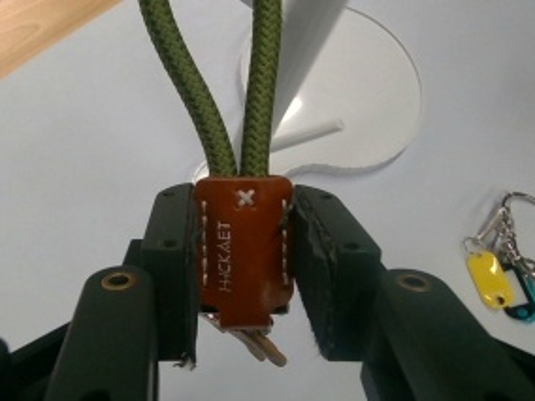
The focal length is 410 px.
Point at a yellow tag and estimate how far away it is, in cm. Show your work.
Pixel: (488, 277)
Opposite edges: (477, 250), (502, 307)
Size in the image = √((502 − 477)² + (307 − 250)²) = 62 px
True size ≈ 5.1 cm
Distance = focal length × true size / size in the image = 410 × 5.1 / 62 = 33.7 cm
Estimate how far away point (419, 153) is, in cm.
36.5
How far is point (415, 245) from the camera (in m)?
0.339
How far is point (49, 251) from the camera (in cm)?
29.4
